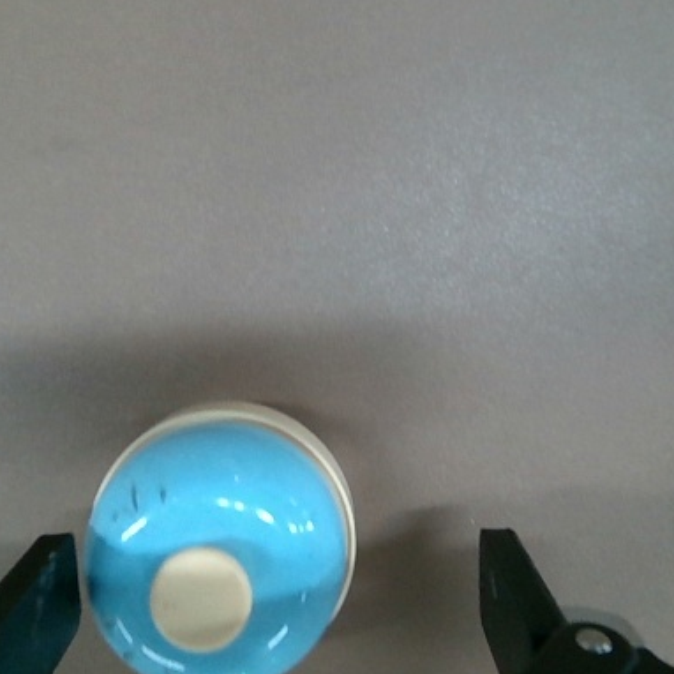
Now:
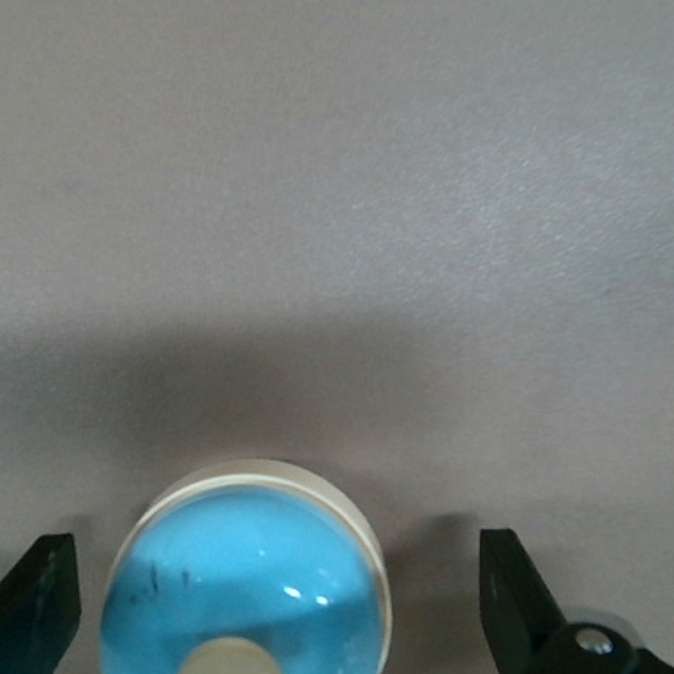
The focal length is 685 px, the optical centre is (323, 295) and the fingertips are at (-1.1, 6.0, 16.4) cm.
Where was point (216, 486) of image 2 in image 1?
[195, 420]
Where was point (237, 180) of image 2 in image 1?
[219, 142]
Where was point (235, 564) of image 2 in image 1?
[210, 486]
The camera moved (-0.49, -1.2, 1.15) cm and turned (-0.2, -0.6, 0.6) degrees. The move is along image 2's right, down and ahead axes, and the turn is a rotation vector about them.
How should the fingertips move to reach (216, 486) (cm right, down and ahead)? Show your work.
In image 1: (195, 420)
Lens distortion: small
With the camera's turn undone = (195, 420) rotated by (0.2, 0.6, -0.6) degrees = (204, 419)
Shift in y = 419 - 486 = -67 px
Pixels from centre = 419 - 295 = 124 px
Depth = (focal length * move down - pixels from centre * move ahead) / shift = (685 * (-1.2) - 124 * 1.15) / (-67) = (-822 - 142.6) / (-67) = -964.6 / (-67) = 14.4 cm
Right of the camera = (x - centre x) * depth / focal length = (216 - 323) * 14.4 / 685 = -2.2 cm
Down from the camera = (y - centre y) * depth / focal length = (486 - 295) * 14.4 / 685 = 4.0 cm
Offset = (right, down, depth) - fingertips = (-2.2, 4.0, 14.4) - (-1.1, 6.0, 16.4) = (-1.1, -2.0, -2.0) cm
Between the fingers? no
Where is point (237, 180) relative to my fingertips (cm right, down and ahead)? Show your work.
In image 1: (219, 142)
Lens distortion: small
With the camera's turn undone = (219, 142) rotated by (0.2, 0.6, -0.6) degrees = (225, 141)
Shift in y = 141 - 180 = -39 px
Pixels from centre = 141 - 295 = -154 px
Depth = (focal length * move down - pixels from centre * move ahead) / shift = (685 * (-1.2) - (-154) * 1.15) / (-39) = (-822 - (-177.1)) / (-39) = -644.9 / (-39) = 16.5 cm
Right of the camera = (x - centre x) * depth / focal length = (237 - 323) * 16.5 / 685 = -2.1 cm
Down from the camera = (y - centre y) * depth / focal length = (180 - 295) * 16.5 / 685 = -2.8 cm
Offset = (right, down, depth) - fingertips = (-2.1, -2.8, 16.5) - (-1.1, 6.0, 16.4) = (-1.0, -8.8, 0.1) cm
Between the fingers? no
